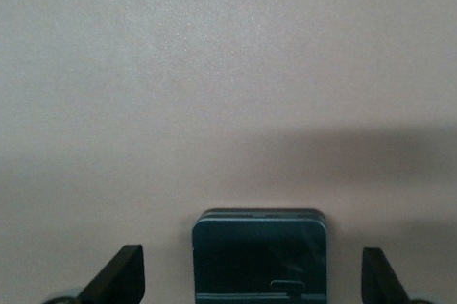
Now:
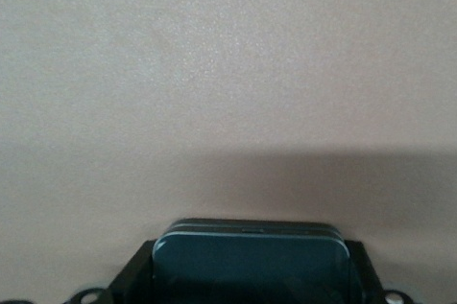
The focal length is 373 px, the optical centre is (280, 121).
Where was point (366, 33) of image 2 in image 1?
[323, 66]
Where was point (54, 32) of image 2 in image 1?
[100, 85]
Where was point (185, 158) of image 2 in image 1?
[202, 167]
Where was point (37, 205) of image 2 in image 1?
[102, 208]
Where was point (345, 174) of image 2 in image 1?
[317, 169]
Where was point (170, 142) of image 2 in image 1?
[190, 157]
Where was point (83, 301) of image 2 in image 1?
on the gripper
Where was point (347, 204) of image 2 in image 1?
[320, 191]
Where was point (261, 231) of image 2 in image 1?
[259, 215]
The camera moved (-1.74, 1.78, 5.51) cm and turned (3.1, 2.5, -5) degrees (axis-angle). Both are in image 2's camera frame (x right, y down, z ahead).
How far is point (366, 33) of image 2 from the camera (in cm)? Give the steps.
In image 1: (323, 66)
Lens distortion: small
With the camera's turn undone = (323, 66) rotated by (-3.1, -2.5, 5) degrees = (310, 90)
Parallax in y = 90 - 33 = 57 px
Pixels from centre = 90 - 121 = -31 px
Depth = (focal length * move down - pixels from centre * move ahead) / parallax = (373 * 1.78 - (-31) * 5.51) / 57 = (663.94 - (-170.81)) / 57 = 834.75 / 57 = 14.6 cm
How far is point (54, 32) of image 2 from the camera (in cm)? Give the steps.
In image 1: (100, 85)
Lens distortion: small
With the camera's turn undone = (100, 85) rotated by (-3.1, -2.5, 5) degrees = (84, 88)
Parallax in y = 88 - 32 = 56 px
Pixels from centre = 88 - 121 = -33 px
Depth = (focal length * move down - pixels from centre * move ahead) / parallax = (373 * 1.78 - (-33) * 5.51) / 56 = (663.94 - (-181.83)) / 56 = 845.77 / 56 = 15.1 cm
